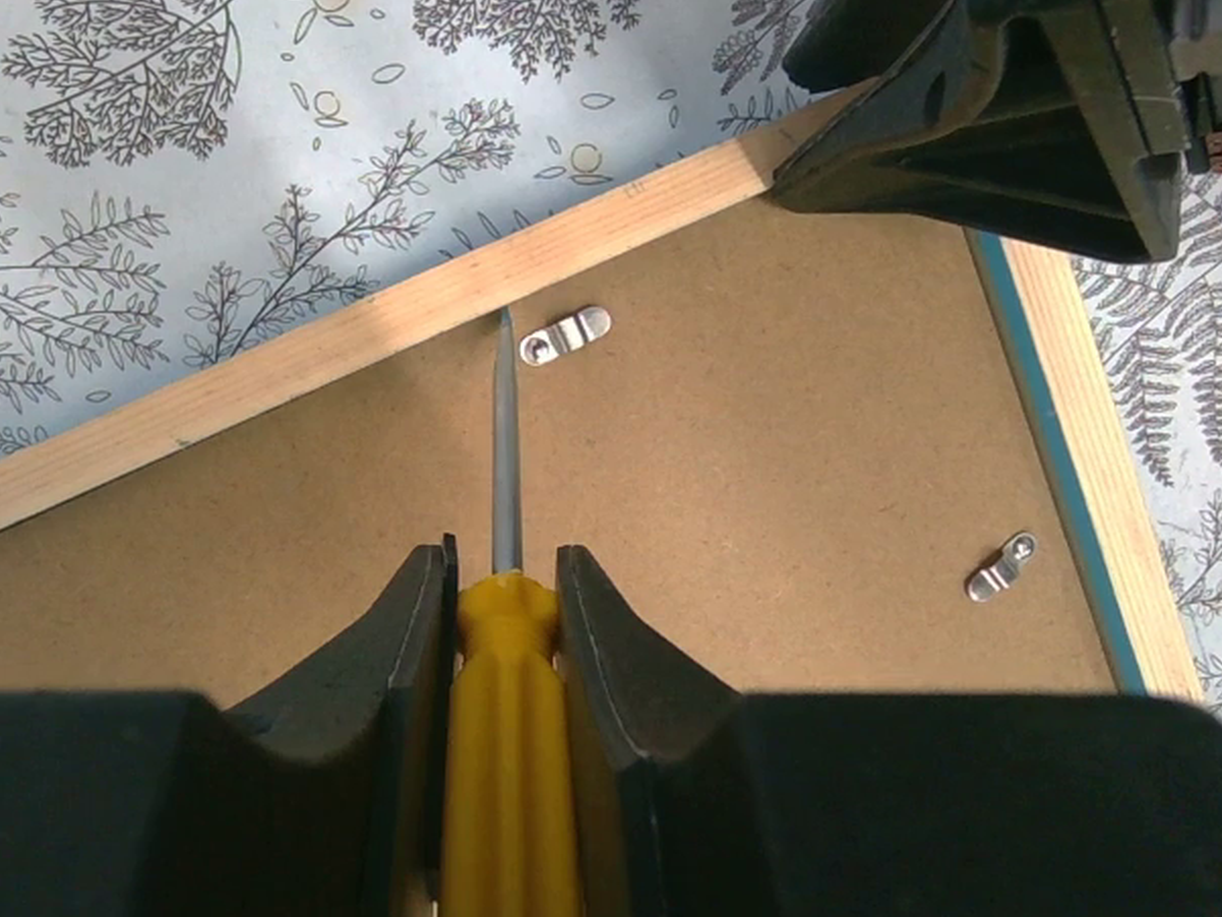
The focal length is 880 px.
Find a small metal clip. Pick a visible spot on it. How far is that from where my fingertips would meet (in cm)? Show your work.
Where the fingertips would meet: at (510, 554), depth ≈ 14.9 cm
Small metal clip: at (995, 578), depth ≈ 23.3 cm
Ahead = object depth − fingertip depth = 23.3 − 14.9 = 8.4 cm
Right of the fingertips ≈ 12.9 cm
Down from the fingertips ≈ 1.7 cm
Distance = √(ahead² + right² + down²) = √(8.4² + 12.9² + 1.7²) = 15.5 cm
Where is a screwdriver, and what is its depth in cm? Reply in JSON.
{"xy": [509, 842], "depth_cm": 8.7}
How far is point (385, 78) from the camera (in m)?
0.21
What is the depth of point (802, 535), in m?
0.23
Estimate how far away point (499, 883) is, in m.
0.09
